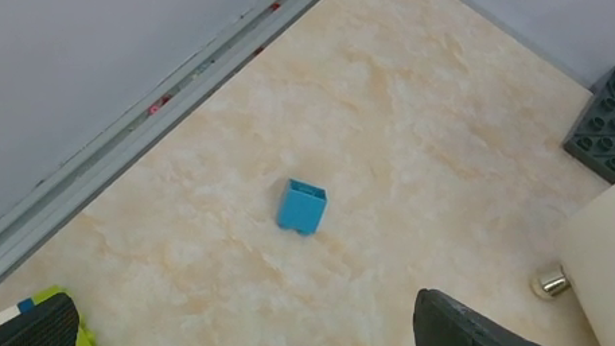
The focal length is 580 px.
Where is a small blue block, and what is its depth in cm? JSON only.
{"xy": [302, 205], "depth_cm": 44.5}
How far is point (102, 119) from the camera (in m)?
0.512
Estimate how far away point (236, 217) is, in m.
0.460
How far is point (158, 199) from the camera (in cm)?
45.6
